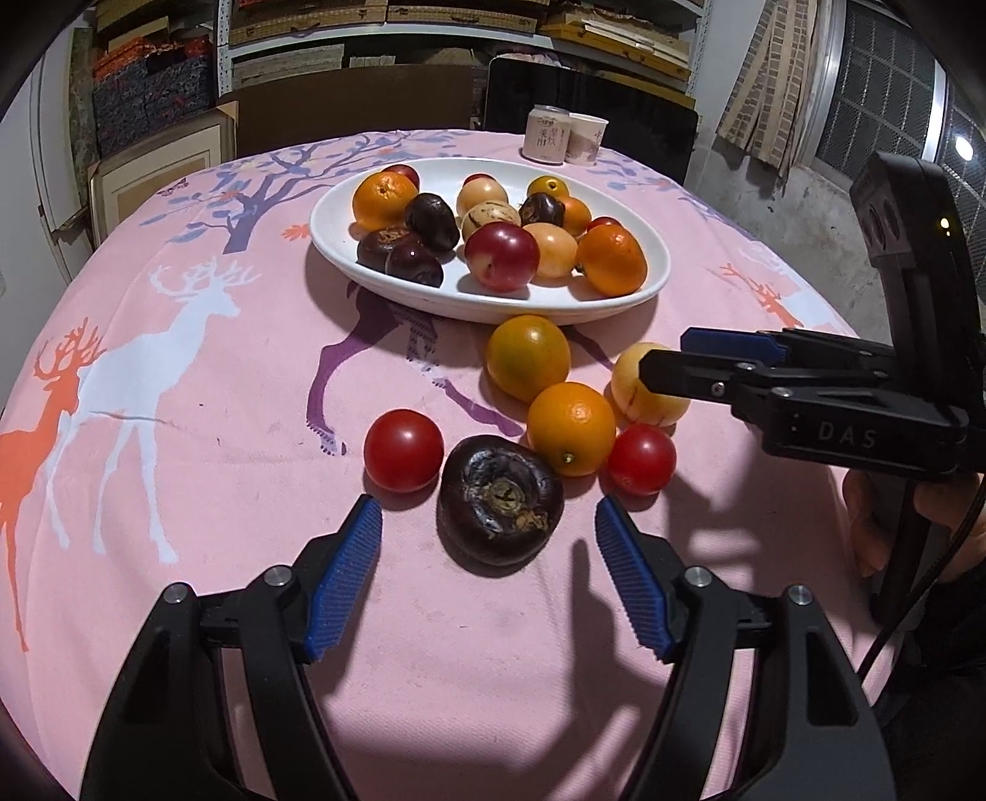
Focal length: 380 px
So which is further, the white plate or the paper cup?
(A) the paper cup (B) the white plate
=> (A) the paper cup
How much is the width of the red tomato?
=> 2.8 cm
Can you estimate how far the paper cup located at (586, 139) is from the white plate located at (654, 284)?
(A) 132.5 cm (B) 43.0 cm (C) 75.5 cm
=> (B) 43.0 cm
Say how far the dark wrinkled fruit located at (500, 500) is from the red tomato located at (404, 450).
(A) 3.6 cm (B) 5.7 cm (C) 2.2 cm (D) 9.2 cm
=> (A) 3.6 cm
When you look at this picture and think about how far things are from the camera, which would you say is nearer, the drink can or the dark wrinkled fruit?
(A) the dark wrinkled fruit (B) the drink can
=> (A) the dark wrinkled fruit
